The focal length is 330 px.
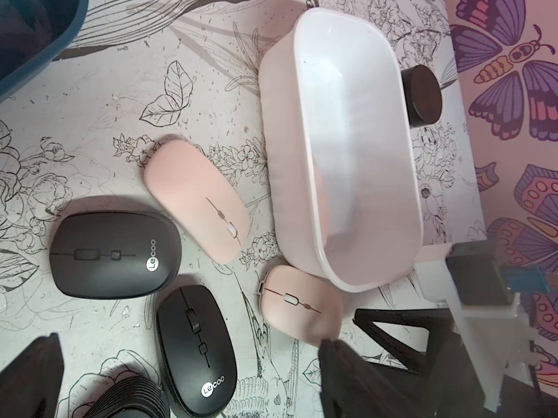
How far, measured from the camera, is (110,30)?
23.7 centimetres

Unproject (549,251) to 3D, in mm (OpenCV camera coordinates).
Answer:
(413, 56, 667)

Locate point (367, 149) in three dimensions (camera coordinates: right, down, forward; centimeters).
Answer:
(9.7, -6.7, 41.6)

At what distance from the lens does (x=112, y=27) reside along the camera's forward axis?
239 millimetres

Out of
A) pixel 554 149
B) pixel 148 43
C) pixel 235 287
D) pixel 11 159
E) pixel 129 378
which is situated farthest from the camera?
pixel 554 149

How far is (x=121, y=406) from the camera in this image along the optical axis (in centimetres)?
21.4

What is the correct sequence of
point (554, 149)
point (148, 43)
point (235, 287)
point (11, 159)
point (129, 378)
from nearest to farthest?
point (11, 159) → point (129, 378) → point (148, 43) → point (235, 287) → point (554, 149)

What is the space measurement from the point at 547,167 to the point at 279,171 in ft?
1.72

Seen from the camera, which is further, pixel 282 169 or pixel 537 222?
pixel 537 222

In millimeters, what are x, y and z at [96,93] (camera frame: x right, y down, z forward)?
(-143, -85, 228)

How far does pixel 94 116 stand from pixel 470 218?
0.61 m

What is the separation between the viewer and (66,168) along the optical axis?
0.21 metres

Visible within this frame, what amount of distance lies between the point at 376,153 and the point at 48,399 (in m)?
0.39

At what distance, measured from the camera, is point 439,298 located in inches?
10.22

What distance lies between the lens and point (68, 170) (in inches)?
8.40

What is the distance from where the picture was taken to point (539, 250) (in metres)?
0.68

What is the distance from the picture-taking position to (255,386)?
0.33m

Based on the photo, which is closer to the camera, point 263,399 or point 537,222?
point 263,399

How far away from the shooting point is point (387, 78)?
0.39 meters

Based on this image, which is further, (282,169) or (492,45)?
(492,45)

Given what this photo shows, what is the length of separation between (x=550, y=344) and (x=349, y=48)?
0.59m

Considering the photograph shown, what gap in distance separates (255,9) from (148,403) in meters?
0.36

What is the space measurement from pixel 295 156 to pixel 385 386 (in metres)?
0.23
